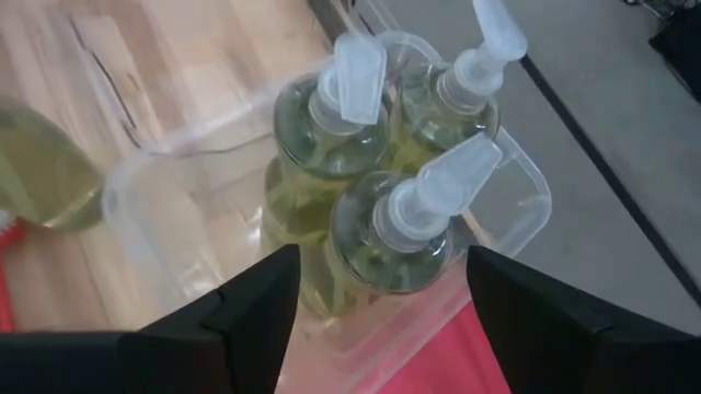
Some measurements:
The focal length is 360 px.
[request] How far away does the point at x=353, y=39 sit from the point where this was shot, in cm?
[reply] 13.6 centimetres
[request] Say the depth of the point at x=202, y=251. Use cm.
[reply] 33.7 centimetres
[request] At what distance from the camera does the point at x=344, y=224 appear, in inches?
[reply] 6.6 inches
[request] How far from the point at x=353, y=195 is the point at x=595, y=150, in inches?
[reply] 77.9 inches
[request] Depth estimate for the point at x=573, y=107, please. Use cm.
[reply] 179.4 centimetres
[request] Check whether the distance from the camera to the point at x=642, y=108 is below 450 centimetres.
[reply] Yes
